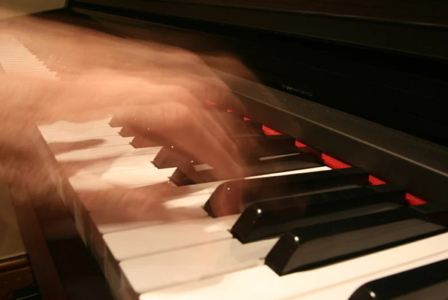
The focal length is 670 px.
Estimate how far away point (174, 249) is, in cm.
26.7
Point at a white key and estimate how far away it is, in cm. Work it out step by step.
Location: (178, 201)
Edges: (82, 222), (326, 167)
Apparent span = sqrt((326 - 82)^2 + (222 - 167)^2) = 250 px
Physical span: about 11.1 cm
Depth = focal length * physical span / apparent span = 670 * 11.1 / 250 = 29.7 cm
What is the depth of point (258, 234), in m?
0.273
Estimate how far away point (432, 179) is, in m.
0.276
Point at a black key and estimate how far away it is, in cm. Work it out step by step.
Location: (313, 210)
Edges: (232, 227), (404, 193)
Apparent span = sqrt((404 - 232)^2 + (227 - 193)^2) = 175 px
Physical span: about 7.4 cm
Depth = focal length * physical span / apparent span = 670 * 7.4 / 175 = 28.3 cm
